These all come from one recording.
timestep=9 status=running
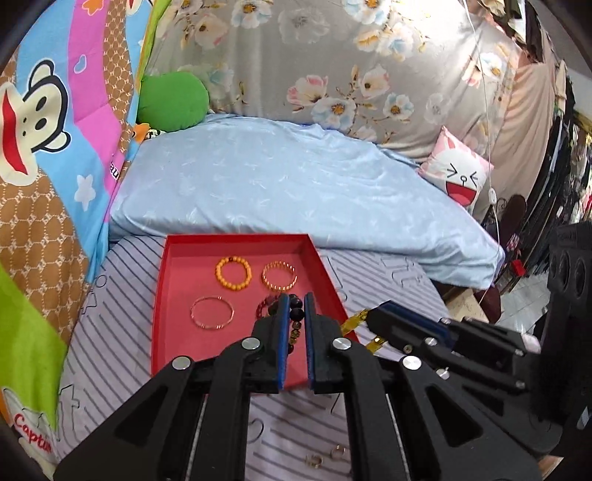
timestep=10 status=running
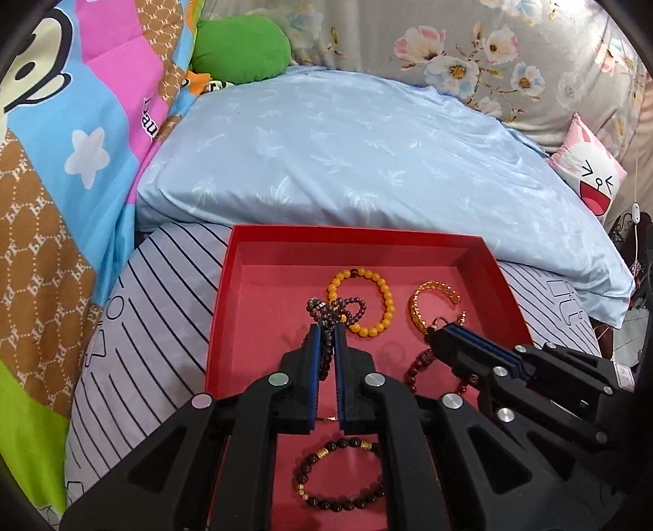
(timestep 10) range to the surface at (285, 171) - 26 cm
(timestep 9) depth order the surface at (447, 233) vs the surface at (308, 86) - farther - The surface at (308, 86)
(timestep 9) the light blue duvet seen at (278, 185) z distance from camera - 54 cm
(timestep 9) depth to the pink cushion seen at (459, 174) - 90 cm
